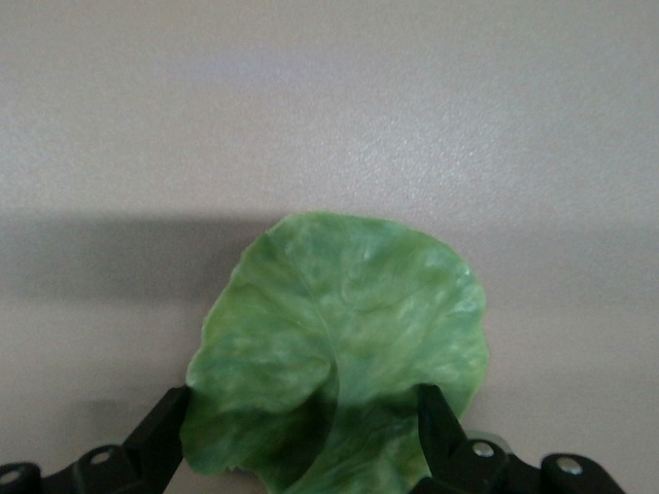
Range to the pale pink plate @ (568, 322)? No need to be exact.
Not found.
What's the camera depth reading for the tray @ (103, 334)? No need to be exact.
No tray in this image.
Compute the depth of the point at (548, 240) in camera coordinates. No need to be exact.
About 146 mm.
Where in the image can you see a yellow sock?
No yellow sock in this image.
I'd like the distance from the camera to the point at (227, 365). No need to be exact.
About 133 mm.
